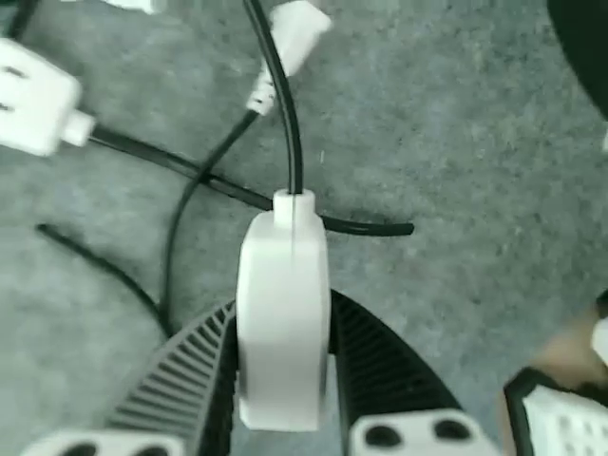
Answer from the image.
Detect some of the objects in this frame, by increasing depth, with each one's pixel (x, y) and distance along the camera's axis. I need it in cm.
- white connector with black cable: [283, 294]; 10.7 cm
- white connector with black cable: [39, 101]; 14.4 cm
- white connector with black cable: [297, 27]; 14.8 cm
- white power socket: [560, 423]; 16.7 cm

